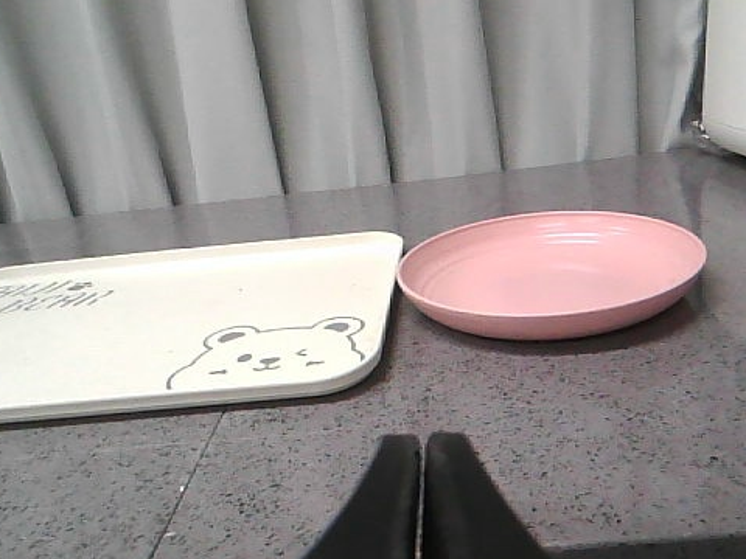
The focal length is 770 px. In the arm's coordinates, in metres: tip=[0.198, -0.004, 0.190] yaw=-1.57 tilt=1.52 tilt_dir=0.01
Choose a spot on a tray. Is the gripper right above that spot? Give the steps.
Tray: at (274, 319)
Going straight down, the gripper lands: below the image
Error right in the image ≈ -0.116 m
Error up in the image ≈ 0.375 m
Image right, in the arm's axes = (cos(yaw), sin(yaw)) = (cos(-1.57), sin(-1.57)) = (0.001, -1.000)
Image up, in the arm's axes = (-sin(yaw), cos(yaw)) = (1.000, 0.001)
Move = error right × image right + error up × image up = -0.116 × (0.001, -1.000) + 0.375 × (1.000, 0.001) = (0.375, 0.116) m
Target = tip + move = (0.198, -0.004) + (0.375, 0.116) = (0.573, 0.112) m
Distance to move = √(0.375² + 0.116²) = 0.393 m
Lined up (within 0.02 m)? 0.393 ≥ 0.02, so no
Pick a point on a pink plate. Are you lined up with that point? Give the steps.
Pink plate: at (543, 275)
Going straight down, the gripper lands: below the image
Error right in the image ≈ 0.070 m
Error up in the image ≈ 0.394 m
Image right, in the arm's axes = (cos(yaw), sin(yaw)) = (cos(-1.57), sin(-1.57)) = (0.001, -1.000)
Image up, in the arm's axes = (-sin(yaw), cos(yaw)) = (1.000, 0.001)
Move = error right × image right + error up × image up = 0.070 × (0.001, -1.000) + 0.394 × (1.000, 0.001) = (0.394, -0.070) m
Target = tip + move = (0.198, -0.004) + (0.394, -0.070) = (0.592, -0.074) m
Distance to move = √(0.394² + (-0.070)²) = 0.400 m
Lined up (within 0.02 m)? 0.400 ≥ 0.02, so no
